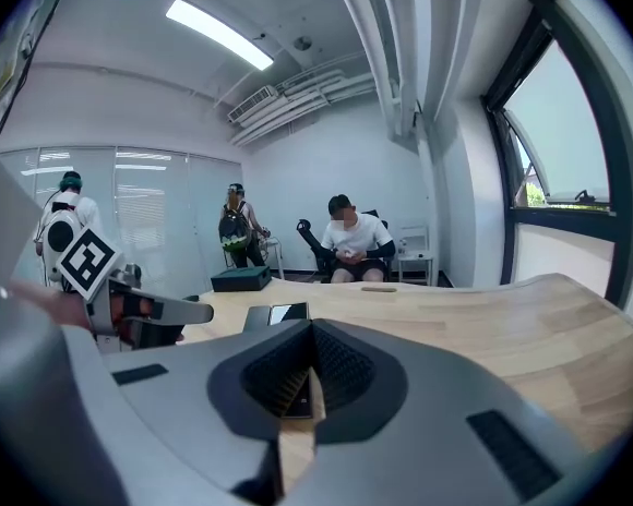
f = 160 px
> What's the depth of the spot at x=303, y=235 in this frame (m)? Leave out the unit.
2.063
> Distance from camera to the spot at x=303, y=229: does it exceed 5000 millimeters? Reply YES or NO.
NO
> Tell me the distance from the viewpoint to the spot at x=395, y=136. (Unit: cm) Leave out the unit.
180.4
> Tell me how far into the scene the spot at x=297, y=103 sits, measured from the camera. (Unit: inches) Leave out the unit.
71.1
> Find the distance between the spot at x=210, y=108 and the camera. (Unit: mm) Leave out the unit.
2032
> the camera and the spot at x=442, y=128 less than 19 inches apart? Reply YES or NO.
NO
